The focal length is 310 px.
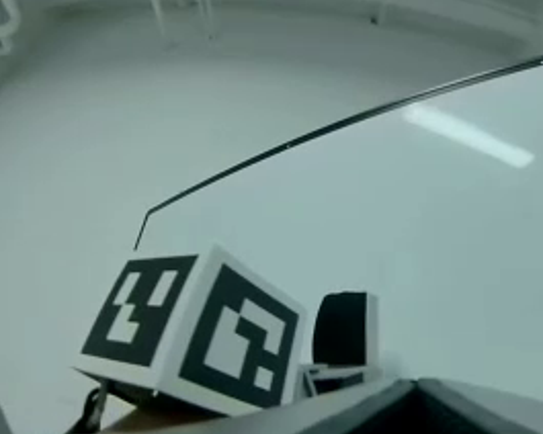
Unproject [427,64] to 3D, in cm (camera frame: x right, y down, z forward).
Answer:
(95.8, -106.3, 178.4)

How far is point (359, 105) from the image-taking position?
1.639m

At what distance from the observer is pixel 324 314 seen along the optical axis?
269 mm

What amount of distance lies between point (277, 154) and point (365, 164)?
23.4cm

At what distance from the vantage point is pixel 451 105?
369mm

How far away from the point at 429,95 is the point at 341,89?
142.1 cm

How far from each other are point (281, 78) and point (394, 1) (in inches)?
35.78

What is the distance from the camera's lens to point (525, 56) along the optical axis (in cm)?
157.5

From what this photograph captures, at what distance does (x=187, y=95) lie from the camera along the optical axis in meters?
1.792

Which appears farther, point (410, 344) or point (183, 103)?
point (183, 103)

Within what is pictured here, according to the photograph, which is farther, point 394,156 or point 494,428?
point 394,156

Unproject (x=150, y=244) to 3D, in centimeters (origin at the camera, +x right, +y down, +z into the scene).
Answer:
(-33.2, 7.3, 91.2)

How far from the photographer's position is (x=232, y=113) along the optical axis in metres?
1.691

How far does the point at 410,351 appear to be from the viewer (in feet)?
0.880

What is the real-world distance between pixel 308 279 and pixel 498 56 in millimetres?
2552

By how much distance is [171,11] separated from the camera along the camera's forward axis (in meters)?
2.239

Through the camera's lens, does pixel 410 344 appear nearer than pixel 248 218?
Yes

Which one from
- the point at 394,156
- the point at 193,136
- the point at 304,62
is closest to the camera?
the point at 394,156

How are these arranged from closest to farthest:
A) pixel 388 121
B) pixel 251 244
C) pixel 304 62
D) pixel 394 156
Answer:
pixel 394 156
pixel 388 121
pixel 251 244
pixel 304 62

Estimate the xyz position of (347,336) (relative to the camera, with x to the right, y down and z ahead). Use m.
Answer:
(0.058, 0.101, 0.249)

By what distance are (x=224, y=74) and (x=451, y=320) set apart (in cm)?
189.4

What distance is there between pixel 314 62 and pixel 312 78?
0.518 feet

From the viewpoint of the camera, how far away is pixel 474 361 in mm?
217
